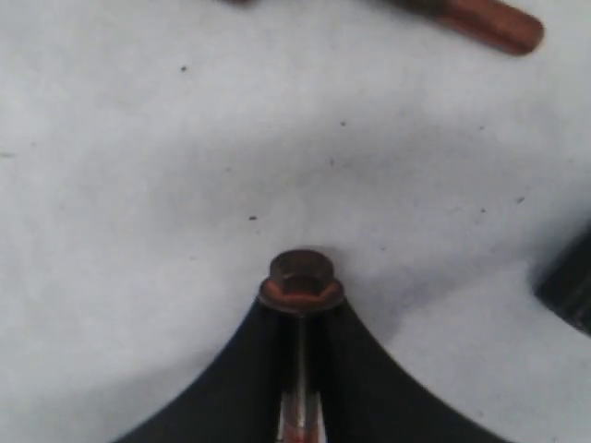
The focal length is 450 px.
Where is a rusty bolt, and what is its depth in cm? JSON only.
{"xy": [300, 288], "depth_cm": 10.3}
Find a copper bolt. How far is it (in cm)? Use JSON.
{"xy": [491, 22], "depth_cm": 9.9}
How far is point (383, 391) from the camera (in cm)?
7.3
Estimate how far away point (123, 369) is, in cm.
11.1
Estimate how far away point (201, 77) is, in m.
0.10
